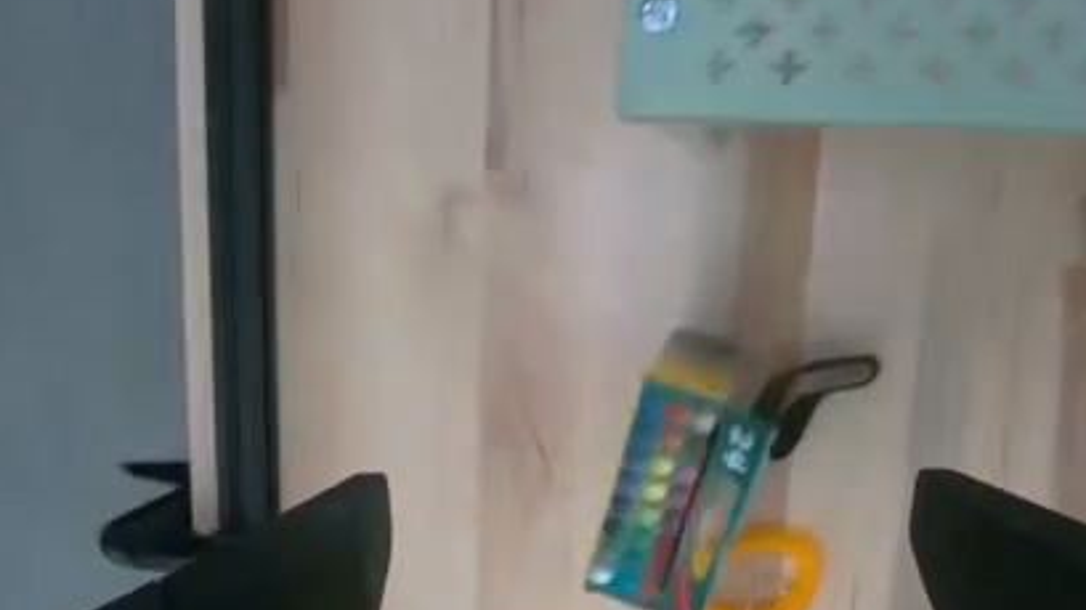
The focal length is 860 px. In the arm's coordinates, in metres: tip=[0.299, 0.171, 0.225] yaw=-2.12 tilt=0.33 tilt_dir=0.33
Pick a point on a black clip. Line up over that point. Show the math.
Black clip: at (819, 380)
Spot straight below the gripper: (766, 323)
Gap right in the picture ≈ 0.021 m
Gap up in the picture ≈ -0.021 m
Picture right, in the arm's axes = (cos(yaw), sin(yaw)) = (cos(-2.12), sin(-2.12)) = (-0.522, -0.853)
Picture up, in the arm's axes = (-sin(yaw), cos(yaw)) = (0.853, -0.522)
Move = gap right × picture right + gap up × picture up = 0.021 × (-0.522, -0.853) + (-0.021) × (0.853, -0.522) = (-0.029, -0.007) m
New position = tip + move = (0.299, 0.171) + (-0.029, -0.007) = (0.270, 0.164) m
Length of the move = √((-0.029)² + (-0.007)²) = 0.030 m
Lined up before the move (within 0.02 m)? 0.030 ≥ 0.02, so no
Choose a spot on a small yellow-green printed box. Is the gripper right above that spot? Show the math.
Small yellow-green printed box: at (670, 505)
Spot straight below the gripper: (766, 323)
Gap right in the picture ≈ -0.022 m
Gap up in the picture ≈ -0.045 m
Picture right, in the arm's axes = (cos(yaw), sin(yaw)) = (cos(-2.12), sin(-2.12)) = (-0.522, -0.853)
Picture up, in the arm's axes = (-sin(yaw), cos(yaw)) = (0.853, -0.522)
Move = gap right × picture right + gap up × picture up = -0.022 × (-0.522, -0.853) + (-0.045) × (0.853, -0.522) = (-0.027, 0.042) m
New position = tip + move = (0.299, 0.171) + (-0.027, 0.042) = (0.272, 0.213) m
Length of the move = √((-0.027)² + 0.042²) = 0.050 m
Lined up (within 0.02 m)? 0.050 ≥ 0.02, so no
